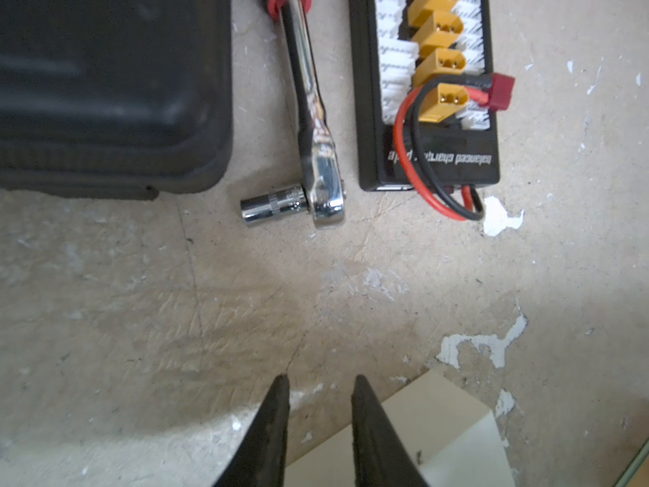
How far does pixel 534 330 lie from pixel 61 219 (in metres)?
0.233

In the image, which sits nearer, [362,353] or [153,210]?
[153,210]

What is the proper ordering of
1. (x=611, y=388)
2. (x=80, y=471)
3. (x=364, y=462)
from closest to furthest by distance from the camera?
(x=364, y=462) → (x=80, y=471) → (x=611, y=388)

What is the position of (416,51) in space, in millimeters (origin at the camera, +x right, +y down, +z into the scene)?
(41, -79, 119)

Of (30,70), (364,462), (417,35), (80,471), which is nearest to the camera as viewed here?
(30,70)

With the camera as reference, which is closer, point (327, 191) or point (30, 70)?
point (30, 70)

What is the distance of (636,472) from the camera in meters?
0.185

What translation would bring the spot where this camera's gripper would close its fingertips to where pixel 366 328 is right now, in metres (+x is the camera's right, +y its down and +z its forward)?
(0.020, -0.012, 0.033)

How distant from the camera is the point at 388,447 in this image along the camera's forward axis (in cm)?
6.6

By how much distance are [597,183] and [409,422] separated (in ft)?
0.629

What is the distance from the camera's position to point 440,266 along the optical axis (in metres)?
0.142

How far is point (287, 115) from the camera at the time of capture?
11.8cm

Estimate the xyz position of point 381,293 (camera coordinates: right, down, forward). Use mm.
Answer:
(27, 22, 132)

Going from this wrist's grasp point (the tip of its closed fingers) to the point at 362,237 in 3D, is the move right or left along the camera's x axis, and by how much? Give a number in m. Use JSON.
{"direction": "right", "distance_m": 0.018}

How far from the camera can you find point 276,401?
81 millimetres

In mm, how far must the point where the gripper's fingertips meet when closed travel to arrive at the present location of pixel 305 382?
27

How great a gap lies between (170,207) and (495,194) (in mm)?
164

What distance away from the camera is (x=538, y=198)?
6.46 inches

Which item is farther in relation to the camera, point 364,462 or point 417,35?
point 417,35

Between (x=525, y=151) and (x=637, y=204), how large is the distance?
111 mm

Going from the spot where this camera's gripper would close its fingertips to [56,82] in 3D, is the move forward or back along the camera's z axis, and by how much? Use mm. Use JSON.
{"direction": "back", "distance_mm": 52}

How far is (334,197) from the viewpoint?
97 millimetres

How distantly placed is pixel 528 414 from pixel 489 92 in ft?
0.551

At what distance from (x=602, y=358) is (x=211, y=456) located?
238 mm

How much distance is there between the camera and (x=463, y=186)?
0.131 metres

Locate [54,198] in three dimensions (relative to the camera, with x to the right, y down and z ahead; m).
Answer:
(-0.094, -0.015, 0.094)

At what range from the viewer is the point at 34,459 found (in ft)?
0.303
